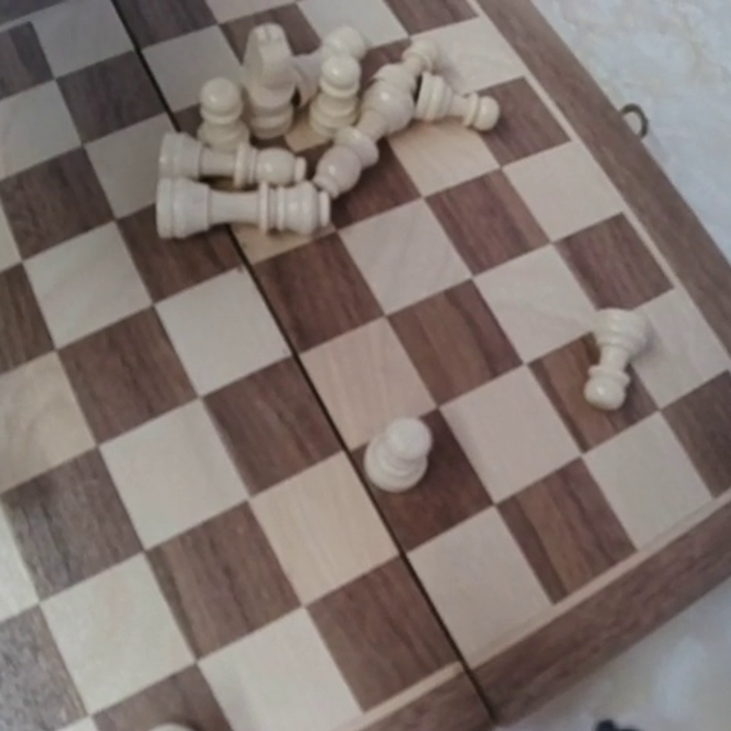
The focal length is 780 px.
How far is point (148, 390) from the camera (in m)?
0.20
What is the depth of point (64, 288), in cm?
21.0
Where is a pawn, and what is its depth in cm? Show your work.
Position in the image: (623, 328)
Edge pixels: (609, 411), (625, 311)
Span in the image = sqrt((625 - 609)^2 + (411 - 311)^2) = 101 px
Physical span: about 2.9 cm
Depth = focal length * physical span / span in the image = 780 * 2.9 / 101 = 22.4 cm
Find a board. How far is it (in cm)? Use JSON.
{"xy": [565, 524], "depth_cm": 20.6}
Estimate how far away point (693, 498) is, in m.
0.21
